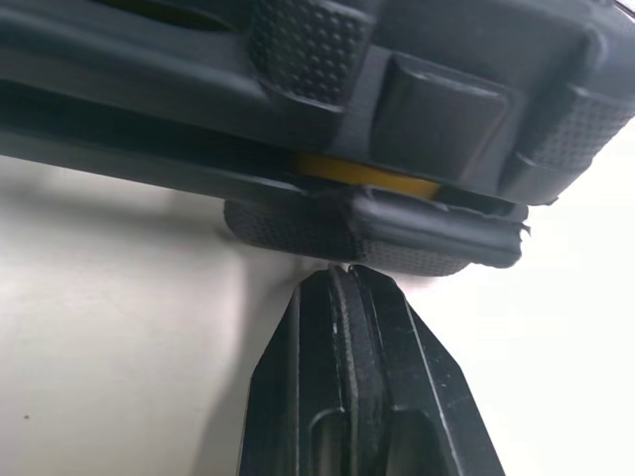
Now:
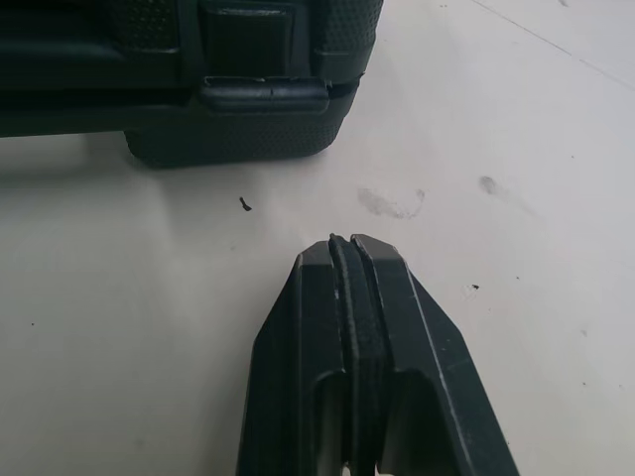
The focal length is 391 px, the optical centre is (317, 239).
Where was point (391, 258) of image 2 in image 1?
on the gripper
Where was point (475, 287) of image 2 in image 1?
out of view
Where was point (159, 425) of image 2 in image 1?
out of view
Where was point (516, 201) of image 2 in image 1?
out of view
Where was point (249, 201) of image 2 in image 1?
hidden
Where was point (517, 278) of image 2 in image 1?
out of view
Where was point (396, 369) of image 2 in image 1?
on the gripper
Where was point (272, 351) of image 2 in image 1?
on the gripper
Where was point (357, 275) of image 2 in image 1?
on the gripper
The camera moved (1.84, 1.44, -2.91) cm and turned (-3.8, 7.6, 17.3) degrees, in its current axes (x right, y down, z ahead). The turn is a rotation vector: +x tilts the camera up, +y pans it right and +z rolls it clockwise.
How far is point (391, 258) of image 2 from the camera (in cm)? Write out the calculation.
In image 1: it moves with the camera, so can't triangulate
Depth ≈ 7.4 cm
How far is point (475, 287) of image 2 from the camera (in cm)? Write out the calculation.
In image 1: out of view, so can't triangulate
Depth ≈ 12.9 cm
